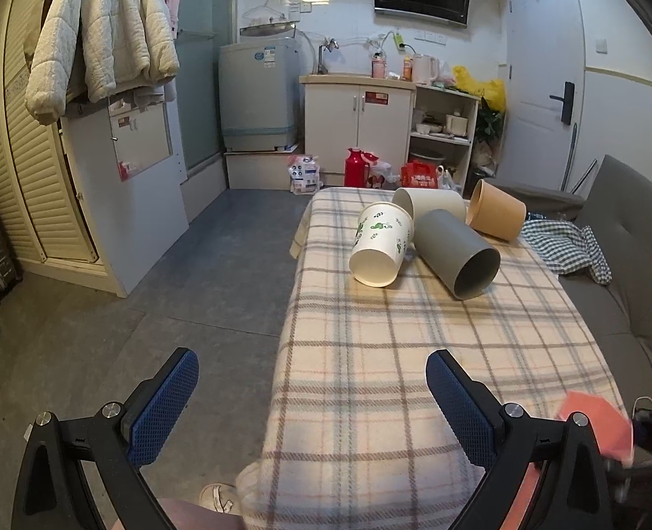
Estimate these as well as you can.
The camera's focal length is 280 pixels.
<question>Find a tan cup. Give the pixel, then the depth in metres.</question>
<answer>499,211, 0.374 m</answer>
<question>Any white cabinet in view?</question>
<answer>yes</answer>
<question>Find a cream cup and give the pixel.</question>
<answer>431,202</answer>
<question>Answer this for the image: the spot at pixel 442,199 closer to the camera than the spot at pixel 275,165?</question>
<answer>yes</answer>
<question>Is there a grey cup in this image?</question>
<answer>yes</answer>
